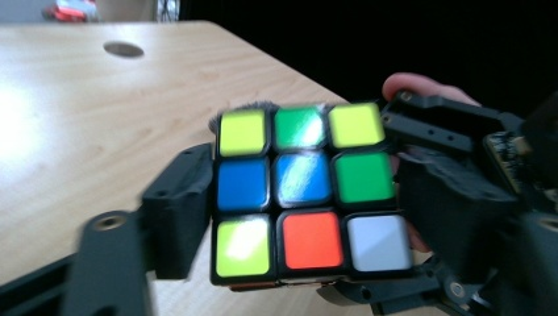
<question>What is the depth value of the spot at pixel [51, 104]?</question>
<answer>26.4 cm</answer>
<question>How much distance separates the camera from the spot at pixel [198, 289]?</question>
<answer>18.1 cm</answer>
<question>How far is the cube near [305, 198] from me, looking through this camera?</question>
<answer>8.6 cm</answer>
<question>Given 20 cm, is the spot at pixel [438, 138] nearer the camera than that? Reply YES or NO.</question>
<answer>YES</answer>
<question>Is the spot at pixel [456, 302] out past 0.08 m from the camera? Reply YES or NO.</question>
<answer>YES</answer>
